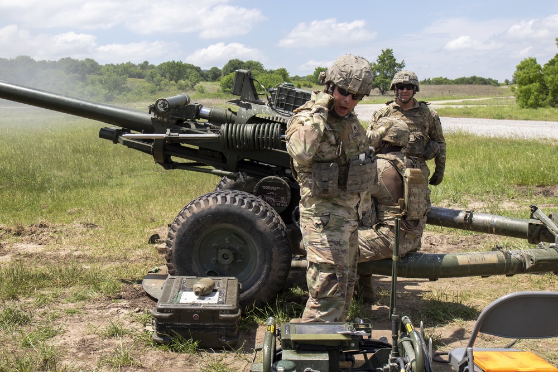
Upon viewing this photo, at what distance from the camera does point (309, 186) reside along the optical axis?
3699 mm

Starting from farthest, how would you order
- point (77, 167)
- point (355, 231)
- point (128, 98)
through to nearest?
1. point (128, 98)
2. point (77, 167)
3. point (355, 231)

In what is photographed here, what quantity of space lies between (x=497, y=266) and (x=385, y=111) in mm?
2018

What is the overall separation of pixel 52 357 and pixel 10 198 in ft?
17.1

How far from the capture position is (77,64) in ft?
96.6

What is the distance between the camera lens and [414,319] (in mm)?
4555

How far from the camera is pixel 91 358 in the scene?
377 cm

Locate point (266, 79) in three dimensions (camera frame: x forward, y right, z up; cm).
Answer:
(2086, -48, 407)

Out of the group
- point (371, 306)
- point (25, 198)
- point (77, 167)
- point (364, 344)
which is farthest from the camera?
point (77, 167)

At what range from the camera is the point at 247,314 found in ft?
14.5

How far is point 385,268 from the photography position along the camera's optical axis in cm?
434

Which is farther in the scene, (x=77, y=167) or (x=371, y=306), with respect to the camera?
(x=77, y=167)

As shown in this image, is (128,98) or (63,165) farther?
(128,98)

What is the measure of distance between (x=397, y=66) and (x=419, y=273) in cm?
5109

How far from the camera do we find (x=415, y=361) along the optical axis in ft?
7.77

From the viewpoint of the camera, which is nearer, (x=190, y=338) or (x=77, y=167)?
(x=190, y=338)

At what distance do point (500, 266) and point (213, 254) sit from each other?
7.37 ft

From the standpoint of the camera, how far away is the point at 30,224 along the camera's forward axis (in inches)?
278

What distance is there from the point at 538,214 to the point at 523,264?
1.66 feet

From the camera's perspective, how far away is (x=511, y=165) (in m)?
9.39

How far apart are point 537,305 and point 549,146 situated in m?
10.7

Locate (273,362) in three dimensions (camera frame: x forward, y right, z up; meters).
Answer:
(2.81, -0.03, -0.90)

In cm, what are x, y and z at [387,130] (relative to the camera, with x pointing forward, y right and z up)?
(452, 90, 46)
